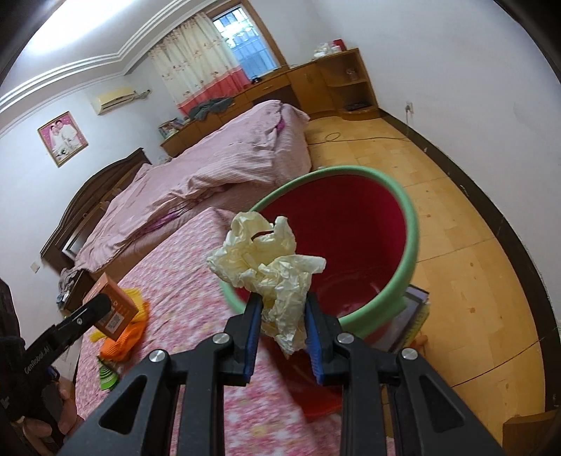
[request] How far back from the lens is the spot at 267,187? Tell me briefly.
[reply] Roughly 74.0 cm from the viewpoint.
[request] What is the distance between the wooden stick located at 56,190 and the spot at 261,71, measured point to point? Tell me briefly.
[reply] There isn't a wooden stick in this view.
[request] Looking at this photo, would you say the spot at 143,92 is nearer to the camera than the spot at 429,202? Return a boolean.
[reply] false
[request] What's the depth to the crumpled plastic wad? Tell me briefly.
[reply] Around 11.2 cm.
